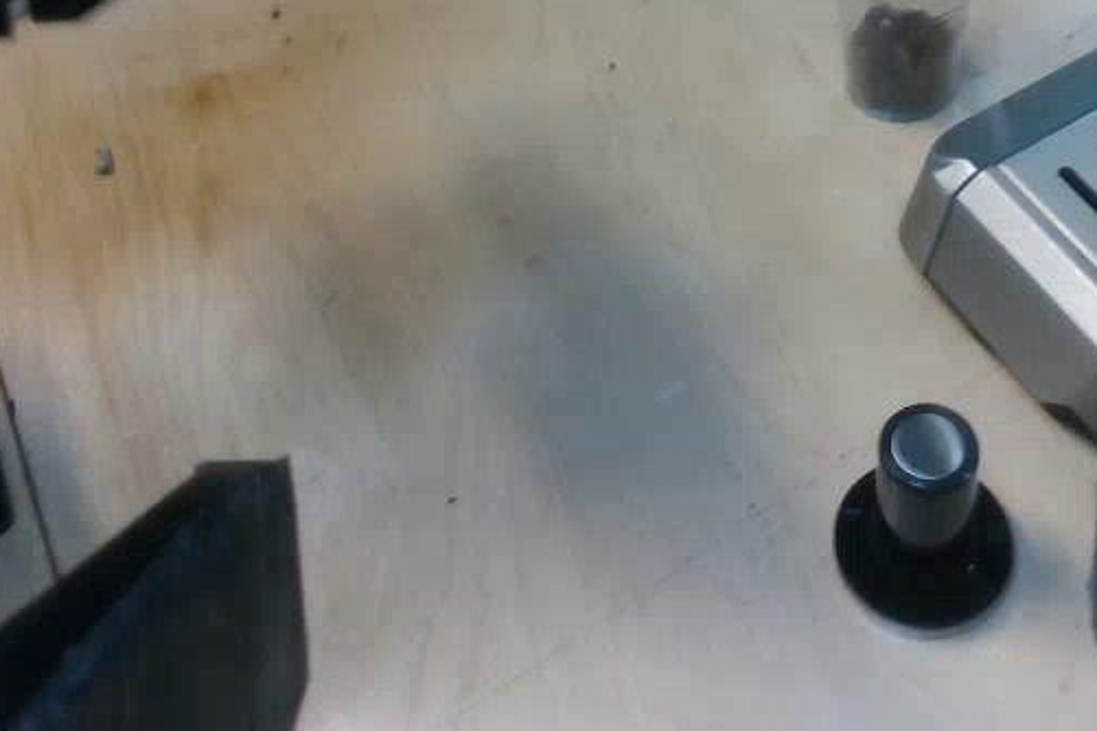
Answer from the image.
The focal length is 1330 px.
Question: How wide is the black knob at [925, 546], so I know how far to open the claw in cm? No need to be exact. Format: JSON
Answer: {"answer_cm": 5}

